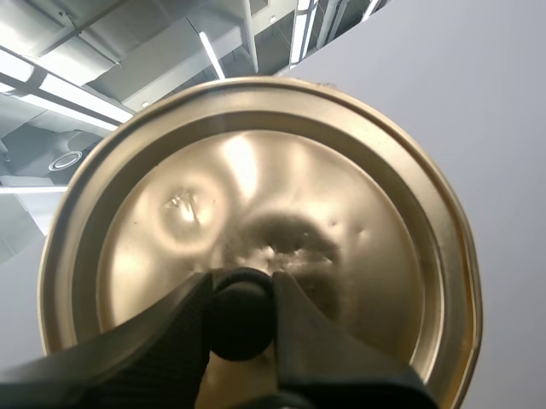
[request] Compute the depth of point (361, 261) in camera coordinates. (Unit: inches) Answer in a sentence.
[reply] Point (361, 261) appears at a camera distance of 5.7 in.
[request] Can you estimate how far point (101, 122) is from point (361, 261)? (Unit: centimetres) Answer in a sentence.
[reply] Point (101, 122) lies at a distance from point (361, 261) of about 292.4 cm.
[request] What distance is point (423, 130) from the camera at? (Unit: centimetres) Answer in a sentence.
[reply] The distance from the camera to point (423, 130) is 41.2 cm.
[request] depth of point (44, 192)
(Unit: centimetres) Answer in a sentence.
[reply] The distance between the lens and point (44, 192) is 303.3 cm.
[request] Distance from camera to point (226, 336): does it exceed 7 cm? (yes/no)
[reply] Yes.
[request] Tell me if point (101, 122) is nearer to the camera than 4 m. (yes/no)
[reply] Yes.
